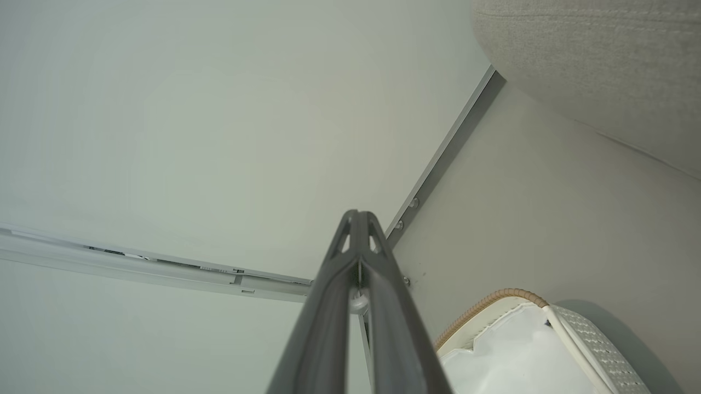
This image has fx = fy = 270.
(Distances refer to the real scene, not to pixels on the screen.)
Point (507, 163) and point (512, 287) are 271 millimeters apart.
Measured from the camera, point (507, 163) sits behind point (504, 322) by 188 millimeters.
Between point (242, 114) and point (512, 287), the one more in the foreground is point (512, 287).
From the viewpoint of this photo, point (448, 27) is 571 millimeters away.
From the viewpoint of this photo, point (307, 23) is 538 millimeters away.
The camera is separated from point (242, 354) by 661 millimeters.
